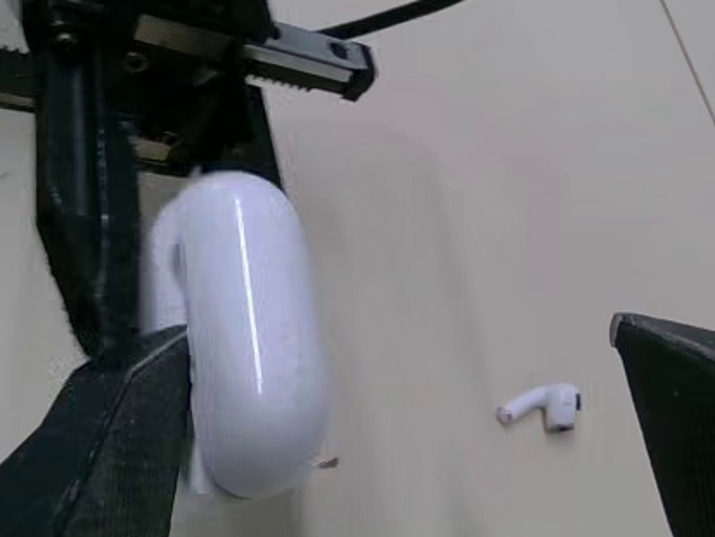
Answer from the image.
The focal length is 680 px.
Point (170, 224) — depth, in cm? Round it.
12 cm
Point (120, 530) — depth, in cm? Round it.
7 cm
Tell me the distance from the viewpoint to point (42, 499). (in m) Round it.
0.06 m
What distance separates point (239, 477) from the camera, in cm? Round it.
10 cm
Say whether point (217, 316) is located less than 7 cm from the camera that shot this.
No
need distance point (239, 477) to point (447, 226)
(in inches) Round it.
8 in
